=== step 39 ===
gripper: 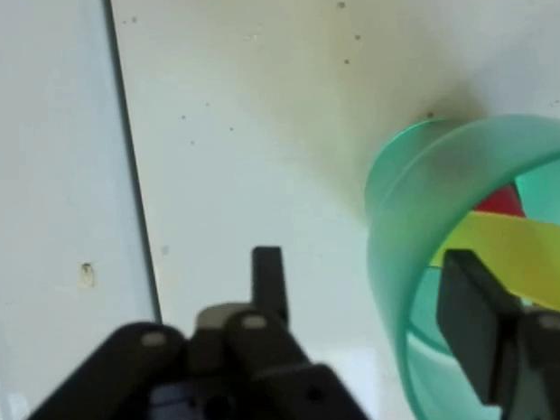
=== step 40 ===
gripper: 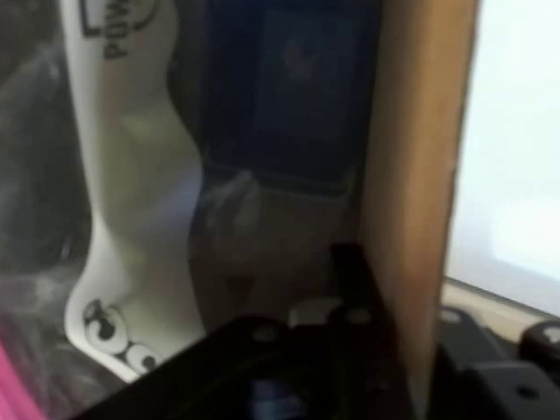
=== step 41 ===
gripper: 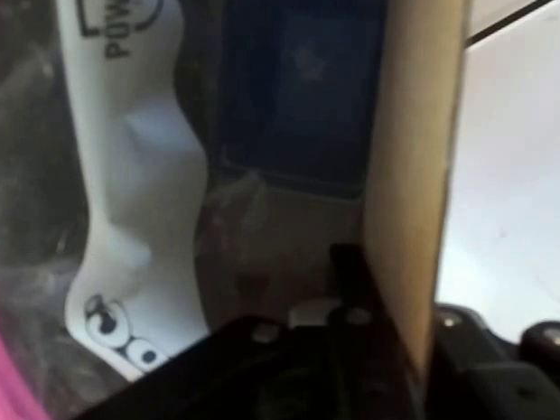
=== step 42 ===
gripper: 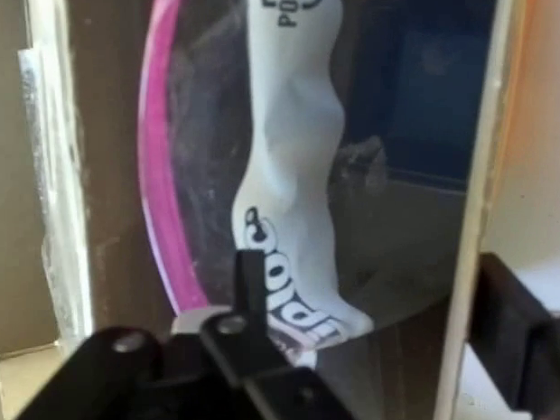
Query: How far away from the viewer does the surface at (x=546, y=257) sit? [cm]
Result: 36 cm
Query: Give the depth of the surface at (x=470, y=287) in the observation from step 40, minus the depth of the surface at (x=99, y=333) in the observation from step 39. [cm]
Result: 21 cm
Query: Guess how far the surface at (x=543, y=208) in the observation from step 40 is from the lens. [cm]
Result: 46 cm
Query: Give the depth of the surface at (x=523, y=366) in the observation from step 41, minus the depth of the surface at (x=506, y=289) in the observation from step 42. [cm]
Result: -4 cm
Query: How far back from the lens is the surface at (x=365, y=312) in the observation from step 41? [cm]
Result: 13 cm
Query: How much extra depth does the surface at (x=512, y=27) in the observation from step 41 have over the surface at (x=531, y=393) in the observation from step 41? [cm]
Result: 24 cm
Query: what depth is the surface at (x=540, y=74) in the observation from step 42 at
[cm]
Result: 33 cm
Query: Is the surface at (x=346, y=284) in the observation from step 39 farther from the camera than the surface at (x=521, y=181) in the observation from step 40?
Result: no
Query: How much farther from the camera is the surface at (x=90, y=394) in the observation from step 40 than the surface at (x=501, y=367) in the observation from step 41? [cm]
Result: 6 cm
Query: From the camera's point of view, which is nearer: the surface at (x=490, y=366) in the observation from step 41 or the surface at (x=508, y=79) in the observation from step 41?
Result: the surface at (x=490, y=366) in the observation from step 41
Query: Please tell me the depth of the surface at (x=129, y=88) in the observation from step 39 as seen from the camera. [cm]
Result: 27 cm
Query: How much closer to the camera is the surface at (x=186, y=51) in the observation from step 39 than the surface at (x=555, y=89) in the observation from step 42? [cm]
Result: 6 cm
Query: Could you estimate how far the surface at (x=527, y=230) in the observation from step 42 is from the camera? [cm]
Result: 36 cm
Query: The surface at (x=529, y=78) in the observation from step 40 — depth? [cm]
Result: 43 cm
